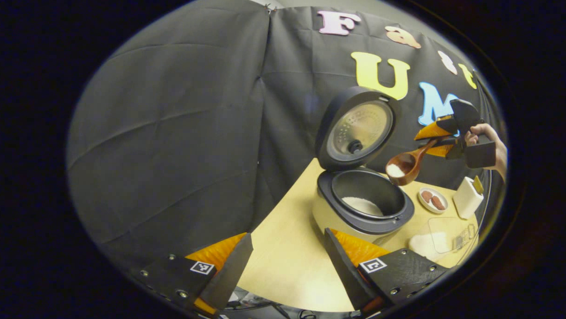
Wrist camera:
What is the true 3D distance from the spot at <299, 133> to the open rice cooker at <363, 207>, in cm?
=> Approximately 59cm
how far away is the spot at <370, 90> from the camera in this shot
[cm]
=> Approximately 23cm
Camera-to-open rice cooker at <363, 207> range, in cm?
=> Approximately 40cm
